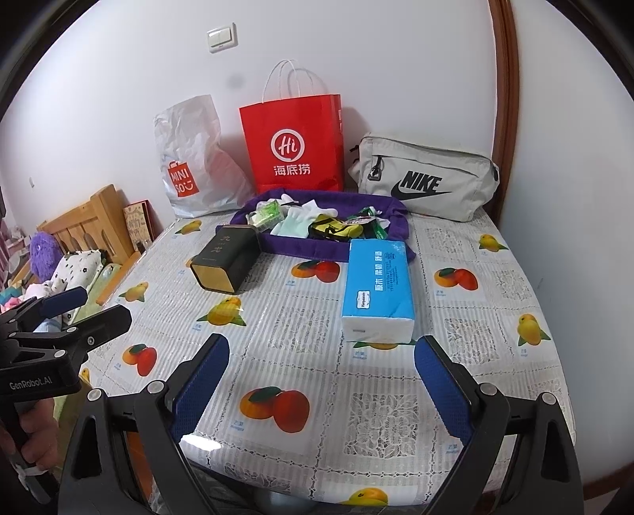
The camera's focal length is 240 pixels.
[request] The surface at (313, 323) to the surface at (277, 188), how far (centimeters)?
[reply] The distance is about 41.5 cm.
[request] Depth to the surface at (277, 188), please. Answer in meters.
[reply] Roughly 0.616 m from the viewpoint.
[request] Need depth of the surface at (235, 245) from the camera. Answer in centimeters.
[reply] The camera is 39.3 cm from the surface at (235, 245).
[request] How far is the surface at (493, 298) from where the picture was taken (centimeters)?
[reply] The depth is 33.6 cm.
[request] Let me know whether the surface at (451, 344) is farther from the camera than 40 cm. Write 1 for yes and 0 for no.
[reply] 0
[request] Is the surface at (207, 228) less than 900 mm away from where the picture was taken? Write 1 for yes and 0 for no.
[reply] 1
